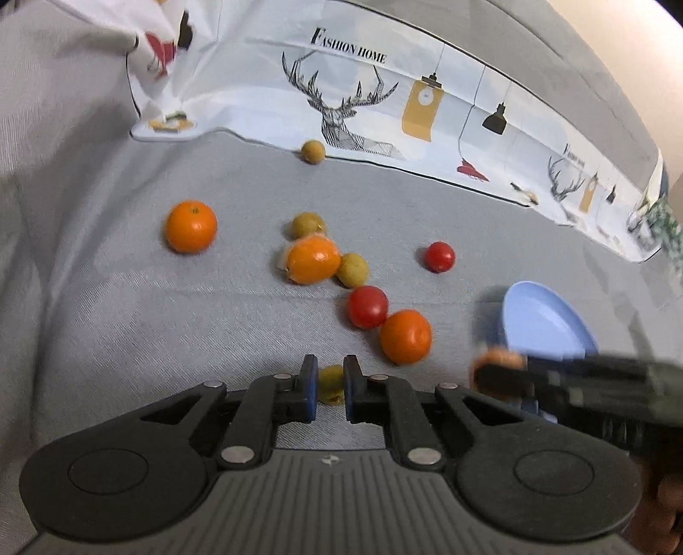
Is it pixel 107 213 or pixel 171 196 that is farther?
pixel 171 196

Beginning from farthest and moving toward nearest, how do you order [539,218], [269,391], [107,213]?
[539,218] > [107,213] > [269,391]

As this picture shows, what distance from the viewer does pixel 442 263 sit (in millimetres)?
296

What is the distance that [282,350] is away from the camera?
19.7cm

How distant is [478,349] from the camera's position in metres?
0.26

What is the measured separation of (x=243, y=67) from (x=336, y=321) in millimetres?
386

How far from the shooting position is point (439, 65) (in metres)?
0.42

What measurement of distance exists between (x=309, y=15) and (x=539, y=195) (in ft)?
1.93

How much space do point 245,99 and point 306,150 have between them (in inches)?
6.14

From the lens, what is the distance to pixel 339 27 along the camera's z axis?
1.149 ft

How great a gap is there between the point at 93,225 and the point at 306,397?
0.729ft

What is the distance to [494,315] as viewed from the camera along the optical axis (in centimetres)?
29.5

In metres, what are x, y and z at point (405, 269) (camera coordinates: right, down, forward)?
(0.067, -0.015, 0.290)

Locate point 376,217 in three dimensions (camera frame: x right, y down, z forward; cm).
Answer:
(4.4, -7.1, 32.1)

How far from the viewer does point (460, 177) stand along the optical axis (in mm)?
466

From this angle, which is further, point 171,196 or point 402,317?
point 171,196

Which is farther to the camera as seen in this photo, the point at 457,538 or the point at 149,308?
the point at 149,308

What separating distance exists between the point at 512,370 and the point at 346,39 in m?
0.48

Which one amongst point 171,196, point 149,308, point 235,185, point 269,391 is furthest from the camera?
point 235,185

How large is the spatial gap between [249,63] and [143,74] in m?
0.18

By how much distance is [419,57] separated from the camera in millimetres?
408

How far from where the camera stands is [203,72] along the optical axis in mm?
348

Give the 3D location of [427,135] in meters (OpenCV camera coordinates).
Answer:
(0.165, -0.264, 0.498)
